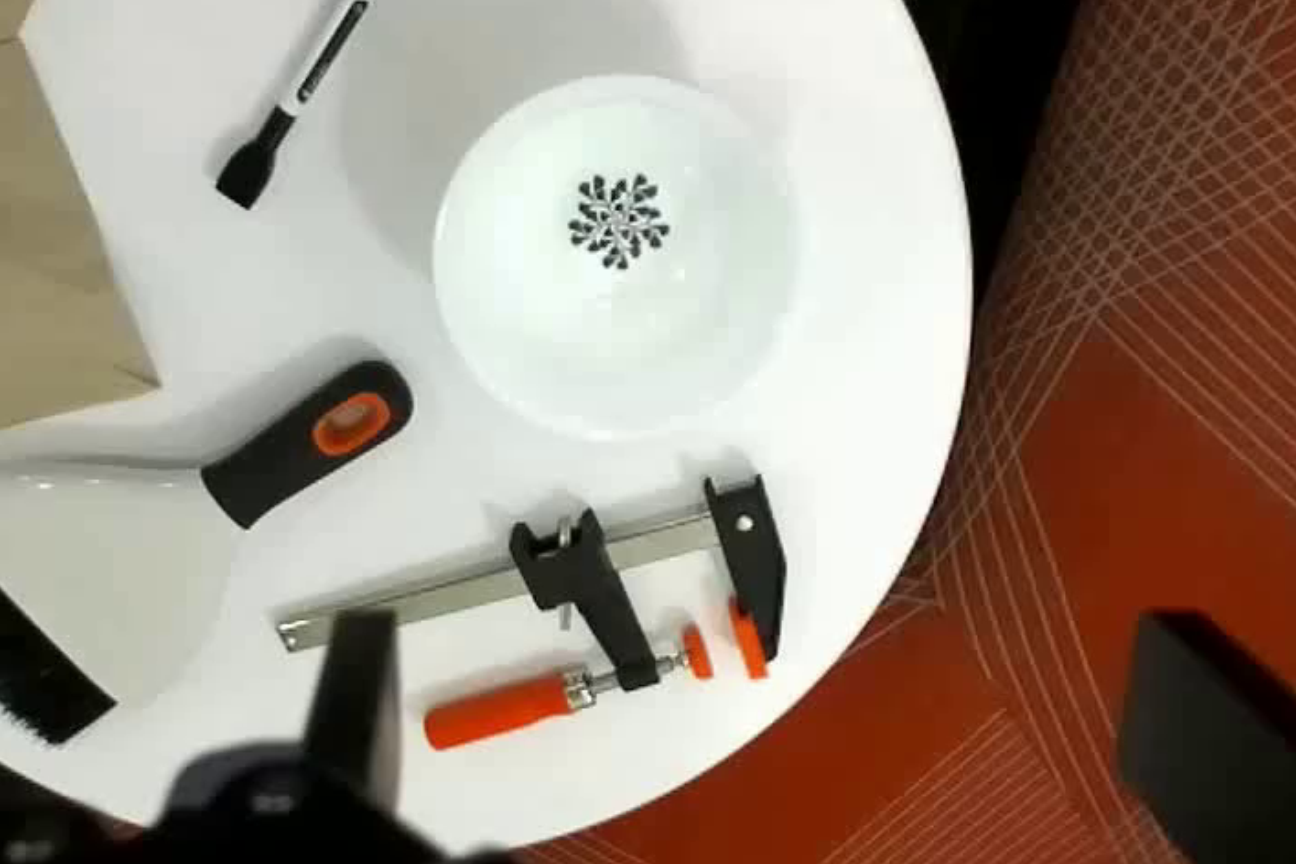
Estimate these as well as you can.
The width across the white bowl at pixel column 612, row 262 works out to 142 mm.
